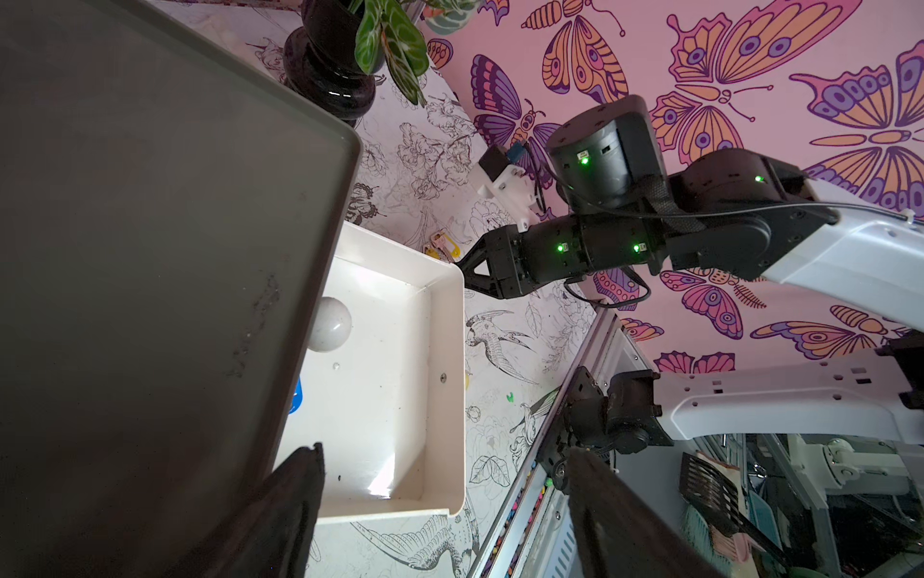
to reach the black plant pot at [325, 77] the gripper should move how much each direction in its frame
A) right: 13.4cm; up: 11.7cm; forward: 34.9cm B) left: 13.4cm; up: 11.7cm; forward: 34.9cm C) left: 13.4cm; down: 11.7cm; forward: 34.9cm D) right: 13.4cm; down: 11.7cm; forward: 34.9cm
B)
